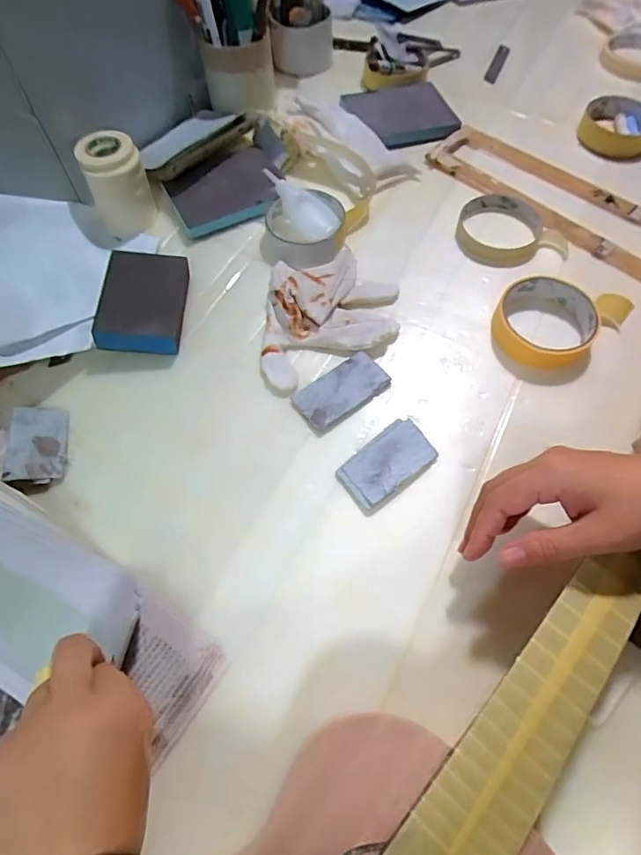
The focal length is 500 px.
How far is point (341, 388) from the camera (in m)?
0.42
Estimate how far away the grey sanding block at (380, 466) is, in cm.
38.9
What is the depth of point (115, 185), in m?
0.50
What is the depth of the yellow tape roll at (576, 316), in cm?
44.8
